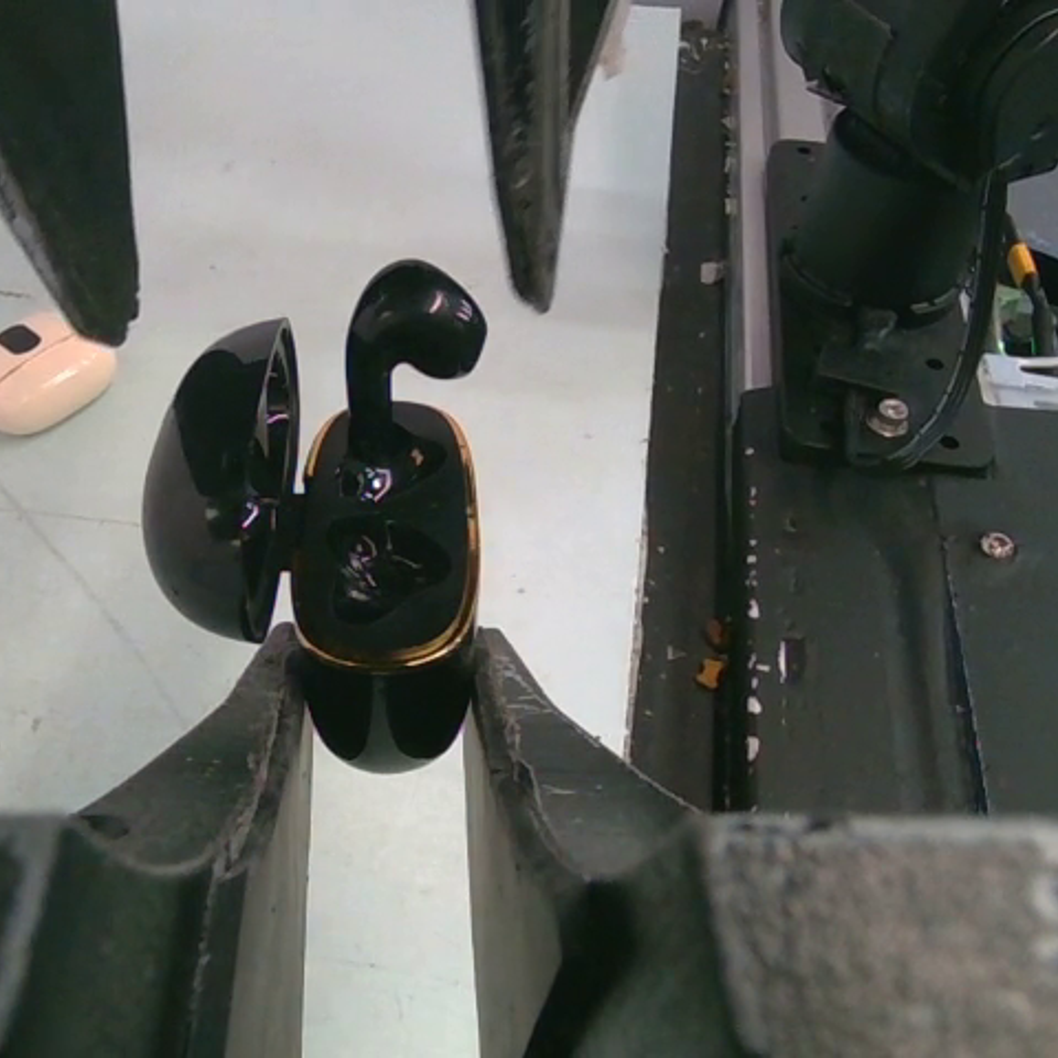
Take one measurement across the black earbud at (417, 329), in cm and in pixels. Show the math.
Physical size ≈ 2.2 cm
Edge pixels: (349, 407), (457, 285)
Apparent size = √((457 - 349)² + (407 - 285)²) = 163 px
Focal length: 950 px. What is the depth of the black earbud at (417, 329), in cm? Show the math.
Distance from the camera = focal length · physical size / apparent size = 950 · 2.2 / 163 = 12.8 cm
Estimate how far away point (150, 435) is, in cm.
34.5
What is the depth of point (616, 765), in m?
0.092
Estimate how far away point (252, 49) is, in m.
0.533
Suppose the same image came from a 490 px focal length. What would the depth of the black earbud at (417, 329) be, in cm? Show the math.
Distance from the camera = focal length · physical size / apparent size = 490 · 2.2 / 163 = 6.6 cm
